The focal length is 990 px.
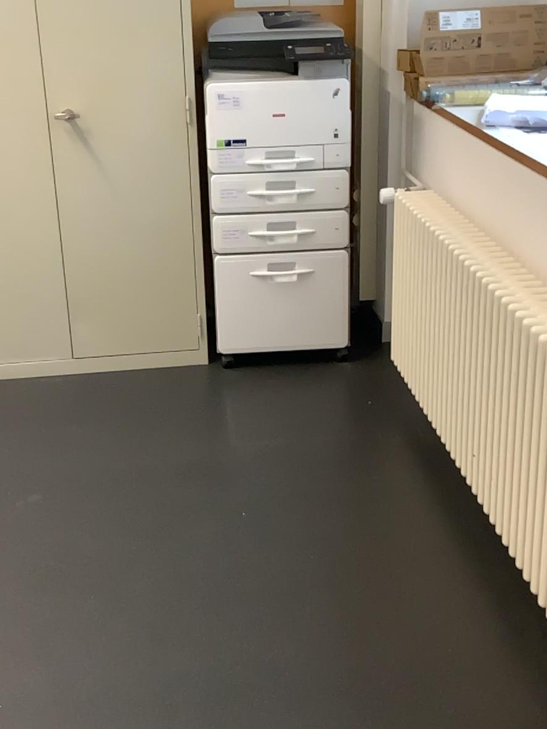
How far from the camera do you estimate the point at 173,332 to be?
3.67 meters

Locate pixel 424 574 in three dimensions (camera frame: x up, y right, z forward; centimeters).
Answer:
(-52, 37, 250)

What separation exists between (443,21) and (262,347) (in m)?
1.32

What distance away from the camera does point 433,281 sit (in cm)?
286

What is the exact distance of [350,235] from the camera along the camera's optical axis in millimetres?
3551

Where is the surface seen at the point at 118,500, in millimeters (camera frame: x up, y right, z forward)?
(-387, -446, 2860)

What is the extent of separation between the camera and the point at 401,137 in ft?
11.8

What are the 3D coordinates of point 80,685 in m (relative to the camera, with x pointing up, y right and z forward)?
(-0.68, -0.41, 2.16)

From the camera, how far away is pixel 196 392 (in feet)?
11.5

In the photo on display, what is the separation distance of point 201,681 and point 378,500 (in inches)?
33.5

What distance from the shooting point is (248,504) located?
2827 millimetres

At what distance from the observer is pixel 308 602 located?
95.0 inches

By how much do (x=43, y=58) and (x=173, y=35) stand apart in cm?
44

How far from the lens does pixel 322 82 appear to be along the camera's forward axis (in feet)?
10.8

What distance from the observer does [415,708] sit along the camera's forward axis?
2.08 m

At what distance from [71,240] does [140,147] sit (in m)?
0.42

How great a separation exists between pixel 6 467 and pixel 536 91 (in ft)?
6.73
